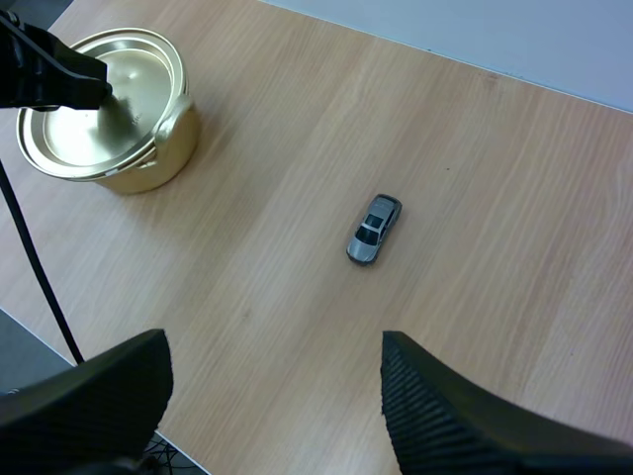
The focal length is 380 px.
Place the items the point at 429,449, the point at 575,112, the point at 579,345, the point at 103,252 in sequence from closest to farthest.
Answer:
1. the point at 429,449
2. the point at 579,345
3. the point at 575,112
4. the point at 103,252

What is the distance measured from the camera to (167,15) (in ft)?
1.579

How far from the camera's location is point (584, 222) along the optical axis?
32.0cm

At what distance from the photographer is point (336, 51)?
16.51 inches

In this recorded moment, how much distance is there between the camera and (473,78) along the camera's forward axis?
381mm

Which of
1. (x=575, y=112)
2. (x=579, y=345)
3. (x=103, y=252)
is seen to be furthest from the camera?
(x=103, y=252)

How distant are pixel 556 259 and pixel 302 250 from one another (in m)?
0.215

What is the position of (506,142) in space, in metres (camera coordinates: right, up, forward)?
(0.175, 0.093, 0.355)

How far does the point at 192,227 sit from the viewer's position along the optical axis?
37.9 centimetres

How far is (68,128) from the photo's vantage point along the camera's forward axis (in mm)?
357

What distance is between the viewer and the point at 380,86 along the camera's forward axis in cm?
39.6

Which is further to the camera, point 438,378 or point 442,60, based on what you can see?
point 442,60

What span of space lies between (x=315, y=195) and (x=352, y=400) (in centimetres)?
18.5

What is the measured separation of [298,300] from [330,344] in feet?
0.157

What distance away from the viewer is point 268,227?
36.6cm

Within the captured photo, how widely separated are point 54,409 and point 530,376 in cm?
31.4

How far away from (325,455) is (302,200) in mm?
220

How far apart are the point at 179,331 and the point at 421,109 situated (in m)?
0.314

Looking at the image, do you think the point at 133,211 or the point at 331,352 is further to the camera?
the point at 133,211

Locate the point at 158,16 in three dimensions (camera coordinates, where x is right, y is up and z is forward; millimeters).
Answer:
(-204, 287, 484)

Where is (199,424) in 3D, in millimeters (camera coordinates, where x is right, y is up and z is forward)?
(-100, -153, 319)

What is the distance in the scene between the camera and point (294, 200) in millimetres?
371

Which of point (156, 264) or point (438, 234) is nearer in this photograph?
point (438, 234)
